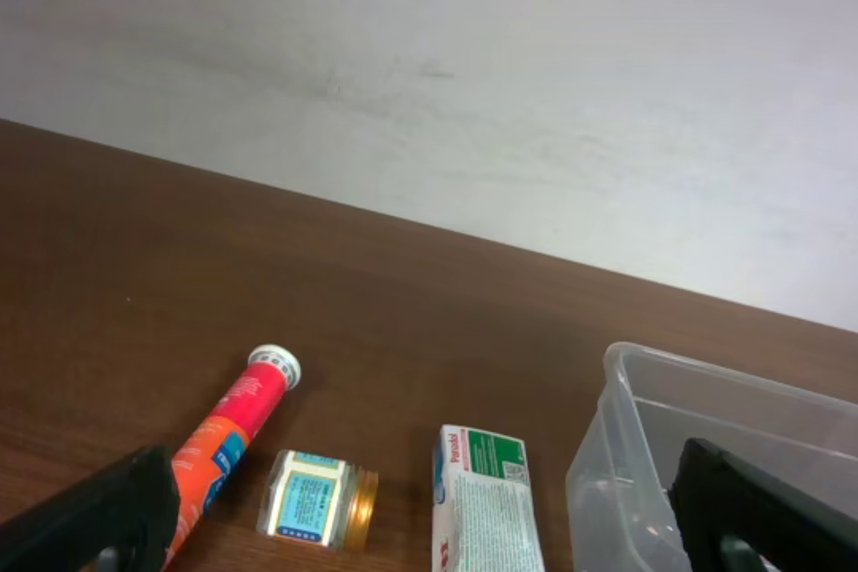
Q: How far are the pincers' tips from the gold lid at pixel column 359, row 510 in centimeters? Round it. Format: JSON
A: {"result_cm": 16}
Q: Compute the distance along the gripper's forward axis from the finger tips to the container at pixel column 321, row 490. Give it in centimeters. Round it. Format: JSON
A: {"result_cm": 10}
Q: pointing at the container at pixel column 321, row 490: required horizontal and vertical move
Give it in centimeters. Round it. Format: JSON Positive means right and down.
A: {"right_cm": -5, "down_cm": 12}
